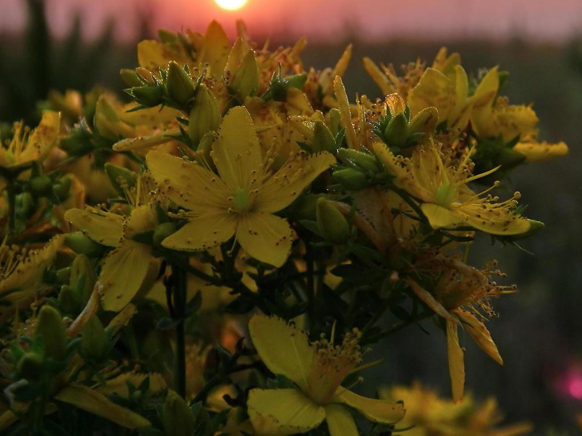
Query: What's the camera's distance to the yellow flower seen at column 236, row 192 in inches? Roughly is fine.
Result: 6 inches
Query: What's the grasp width for the yellow flower seen at column 236, row 192 in inches? Roughly is fine.
Result: 1 inch
Query: Checking: how far is the yellow petal seen at column 100, row 406 from my camera right now in inches? Roughly is fine.
Result: 6 inches
Query: Tell me how far into the scene the green seed pod seen at column 203, row 115 sits, measured from the camera. Use inches. Roughly is fine.
Result: 6 inches
